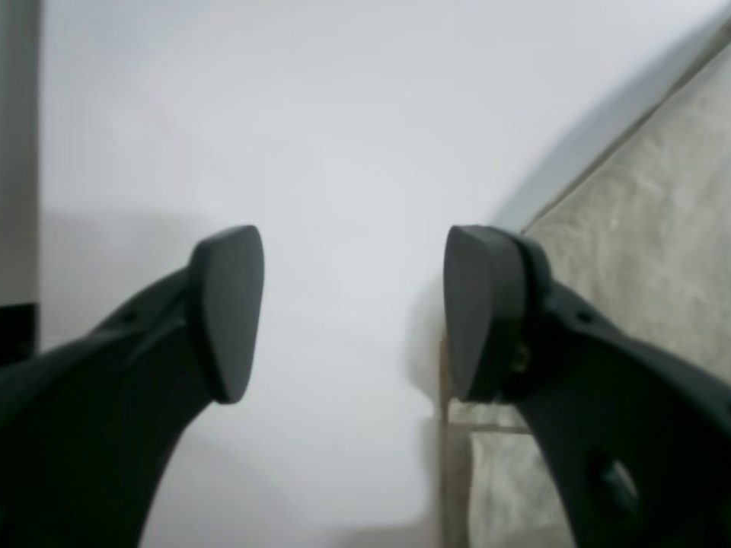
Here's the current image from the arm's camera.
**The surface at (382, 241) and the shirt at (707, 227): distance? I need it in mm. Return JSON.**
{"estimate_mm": 145}

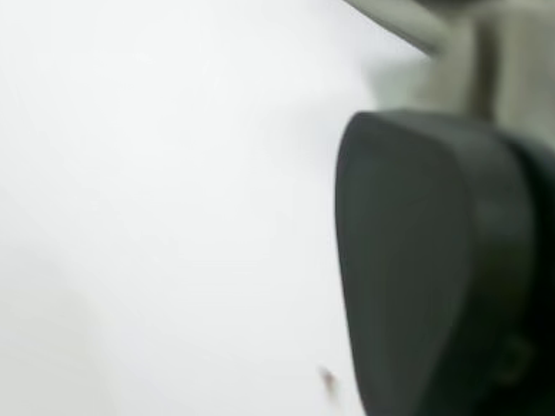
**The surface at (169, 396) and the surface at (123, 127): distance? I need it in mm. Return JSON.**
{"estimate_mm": 106}

